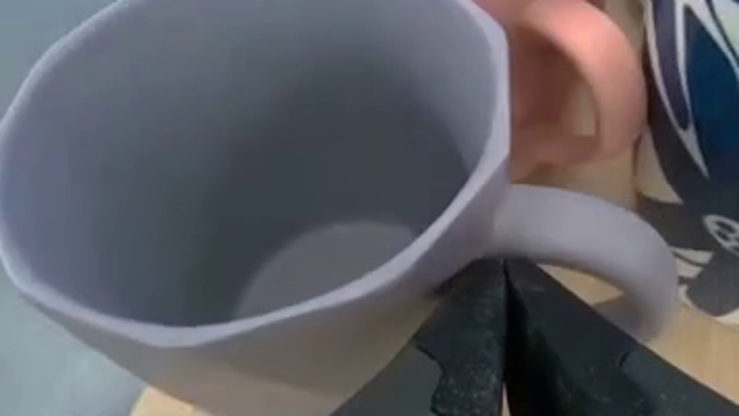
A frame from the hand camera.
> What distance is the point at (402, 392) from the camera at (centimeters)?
Approx. 6.5 centimeters.
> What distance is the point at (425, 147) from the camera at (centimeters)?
Approx. 15.1 centimeters.
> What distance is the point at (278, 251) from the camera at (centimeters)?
Approx. 17.7 centimeters.
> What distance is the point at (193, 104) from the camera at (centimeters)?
Approx. 14.8 centimeters.
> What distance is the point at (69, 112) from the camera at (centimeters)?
Approx. 13.1 centimeters.
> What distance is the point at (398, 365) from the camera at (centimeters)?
Approx. 7.1 centimeters.
